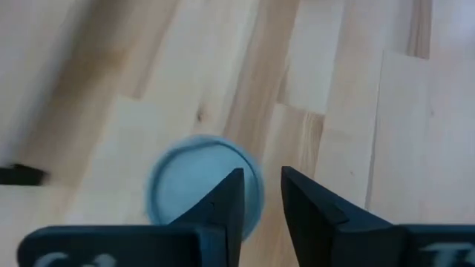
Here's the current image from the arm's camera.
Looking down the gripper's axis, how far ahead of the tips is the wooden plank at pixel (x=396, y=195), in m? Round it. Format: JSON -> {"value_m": 0.06}
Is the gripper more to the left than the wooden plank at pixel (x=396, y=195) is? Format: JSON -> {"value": true}
